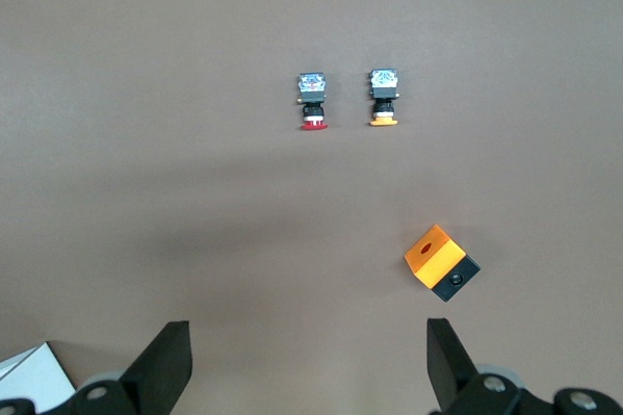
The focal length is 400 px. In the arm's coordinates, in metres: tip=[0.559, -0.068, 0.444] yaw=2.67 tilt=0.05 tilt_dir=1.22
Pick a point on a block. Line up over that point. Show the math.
Block: at (438, 261)
Going straight down, the gripper lands at: (323, 171)
Offset right in the image ≈ 0.158 m
Offset up in the image ≈ -0.119 m
Image right, in the arm's axes = (cos(yaw), sin(yaw)) = (cos(2.67), sin(2.67)) = (-0.891, 0.454)
Image up, in the arm's axes = (-sin(yaw), cos(yaw)) = (-0.454, -0.891)
Move = offset right × image right + offset up × image up = 0.158 × (-0.891, 0.454) + (-0.119) × (-0.454, -0.891) = (-0.087, 0.178) m
Target = tip + move = (0.559, -0.068) + (-0.087, 0.178) = (0.472, 0.110) m
Length of the move = √((-0.087)² + 0.178²) = 0.198 m
Lined up before the move (within 0.02 m)? 0.198 ≥ 0.02, so no
